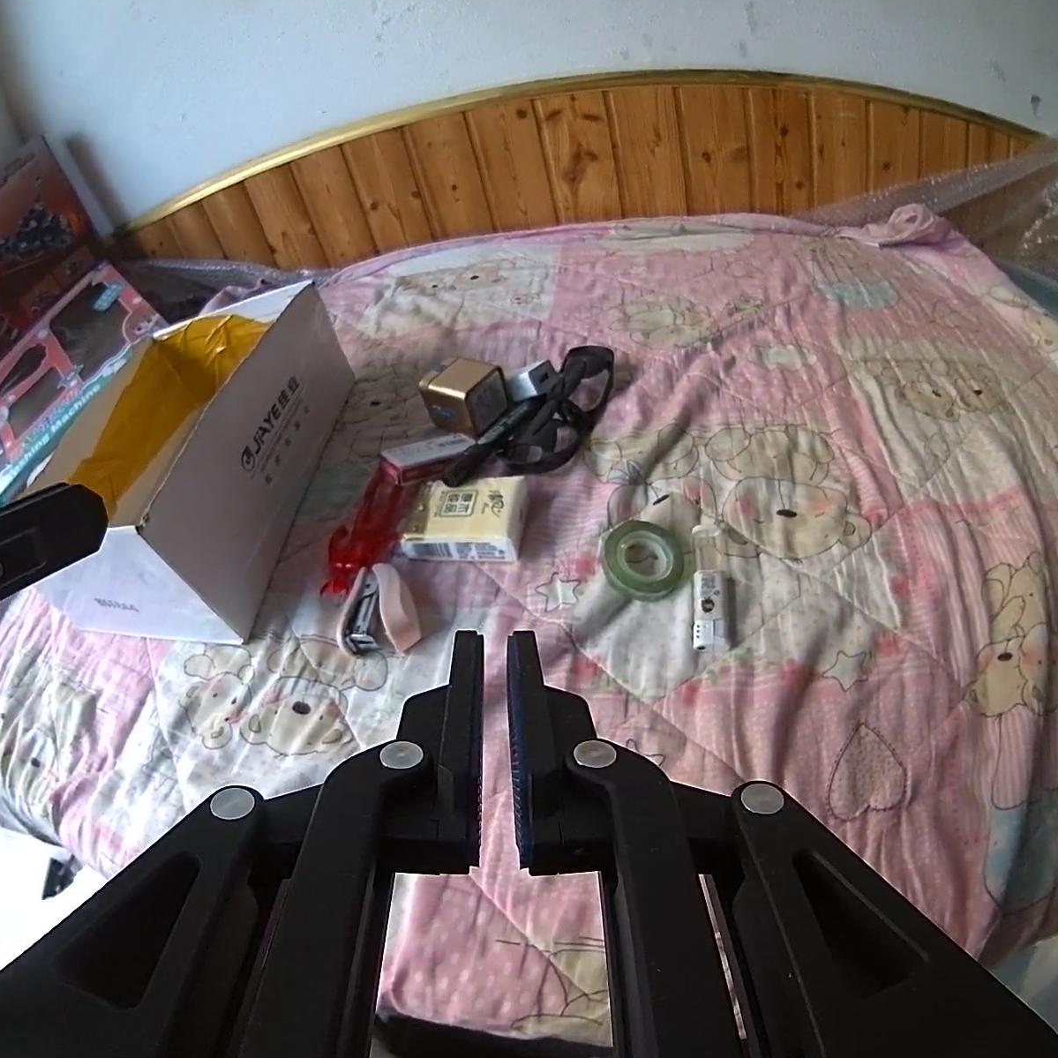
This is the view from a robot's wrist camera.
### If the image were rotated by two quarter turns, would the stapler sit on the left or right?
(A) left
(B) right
(B) right

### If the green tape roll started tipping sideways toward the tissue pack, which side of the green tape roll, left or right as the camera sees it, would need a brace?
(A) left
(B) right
(A) left

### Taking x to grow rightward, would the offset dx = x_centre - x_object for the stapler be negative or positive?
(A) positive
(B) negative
(A) positive

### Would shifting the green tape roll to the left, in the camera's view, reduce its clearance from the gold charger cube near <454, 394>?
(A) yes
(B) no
(A) yes

